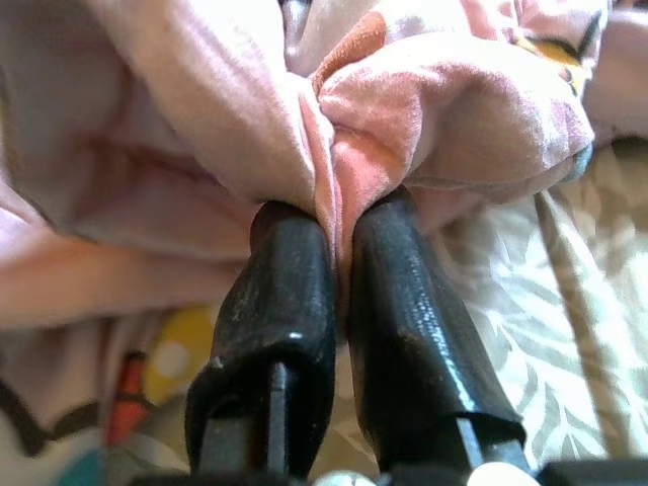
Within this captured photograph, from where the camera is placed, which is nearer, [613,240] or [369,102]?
[369,102]

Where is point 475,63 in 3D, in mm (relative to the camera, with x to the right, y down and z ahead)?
(29, -33, 76)

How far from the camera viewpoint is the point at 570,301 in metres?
0.22

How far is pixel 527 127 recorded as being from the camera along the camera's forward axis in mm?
81

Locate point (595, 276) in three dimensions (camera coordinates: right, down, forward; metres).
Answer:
(0.157, 0.022, 0.227)

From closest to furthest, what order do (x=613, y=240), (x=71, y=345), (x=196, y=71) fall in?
1. (x=196, y=71)
2. (x=71, y=345)
3. (x=613, y=240)

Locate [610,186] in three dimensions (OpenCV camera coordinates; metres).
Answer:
(0.188, -0.034, 0.259)

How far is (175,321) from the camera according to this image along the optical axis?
169 mm

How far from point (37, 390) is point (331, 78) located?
0.16 m

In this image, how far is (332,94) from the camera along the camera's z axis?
3.20 inches

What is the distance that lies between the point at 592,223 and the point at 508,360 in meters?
0.11

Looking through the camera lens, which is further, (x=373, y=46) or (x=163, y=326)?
(x=163, y=326)

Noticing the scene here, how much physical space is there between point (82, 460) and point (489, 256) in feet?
0.70

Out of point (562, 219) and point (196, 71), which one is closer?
point (196, 71)

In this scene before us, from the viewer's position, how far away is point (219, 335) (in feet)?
0.21

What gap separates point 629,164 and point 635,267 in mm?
80

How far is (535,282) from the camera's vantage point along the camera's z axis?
8.79 inches

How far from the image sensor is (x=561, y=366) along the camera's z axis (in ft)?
0.67

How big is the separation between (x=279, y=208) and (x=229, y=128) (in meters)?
0.02

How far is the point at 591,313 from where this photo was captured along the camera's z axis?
217 mm

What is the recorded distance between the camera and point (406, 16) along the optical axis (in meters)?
0.09

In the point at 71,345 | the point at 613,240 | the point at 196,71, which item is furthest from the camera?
the point at 613,240
